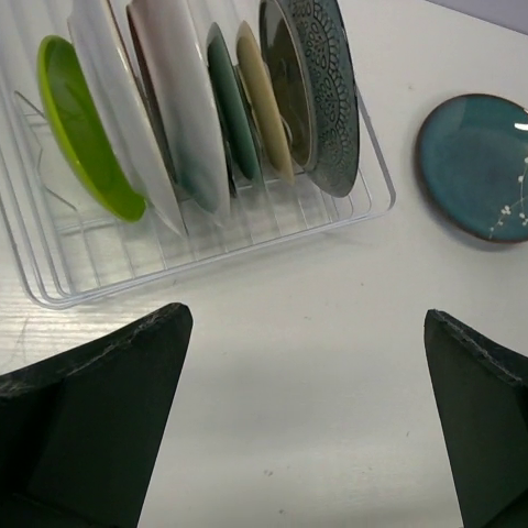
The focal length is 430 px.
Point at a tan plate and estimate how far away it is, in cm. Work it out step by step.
Location: (252, 68)
Edge pixels: (239, 28), (288, 182)
Span in the image = √((288 − 239)² + (182 − 28)²) = 162 px
Physical span ≈ 13.8 cm
Distance from the camera = focal length × physical span / span in the image = 430 × 13.8 / 162 = 36.6 cm
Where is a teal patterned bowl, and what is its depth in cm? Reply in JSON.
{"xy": [487, 154], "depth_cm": 58.6}
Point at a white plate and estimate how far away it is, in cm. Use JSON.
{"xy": [164, 26], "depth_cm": 25.8}
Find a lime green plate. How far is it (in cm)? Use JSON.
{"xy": [69, 107], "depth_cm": 32.5}
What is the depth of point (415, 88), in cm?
57.9
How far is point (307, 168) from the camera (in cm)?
39.4
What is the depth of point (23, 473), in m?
0.07
